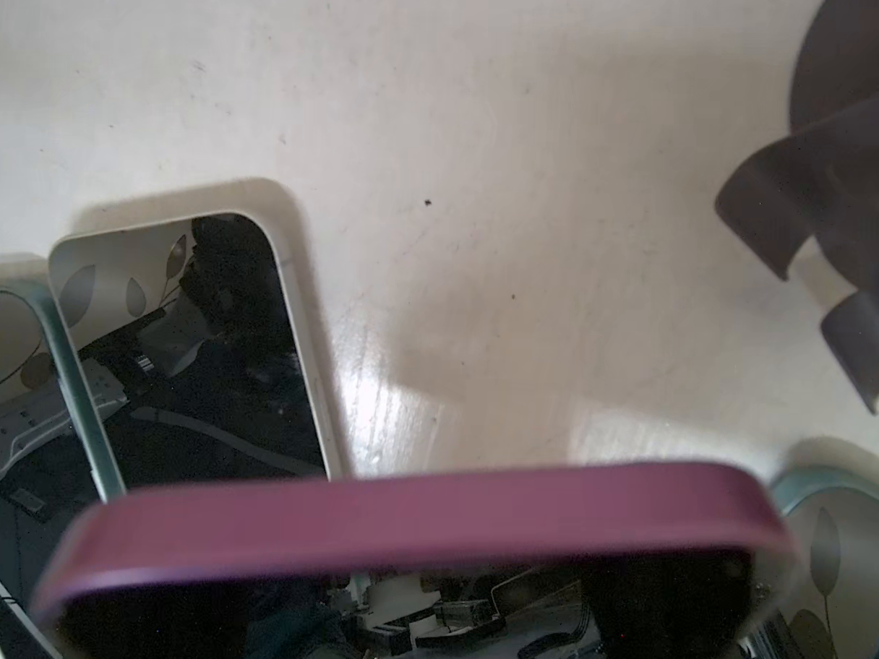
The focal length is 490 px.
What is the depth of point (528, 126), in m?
0.116
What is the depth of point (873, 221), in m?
0.091
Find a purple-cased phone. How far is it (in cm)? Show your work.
Position in the image: (253, 517)
Edge pixels: (51, 559), (771, 502)
Size in the image = sqrt((771 - 51)**2 + (559 - 502)**2) = 722 px
Physical size ~ 6.3 cm
Distance from the camera = focal length * physical size / size in the image = 490 * 6.3 / 722 = 4.3 cm
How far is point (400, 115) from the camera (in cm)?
12.0
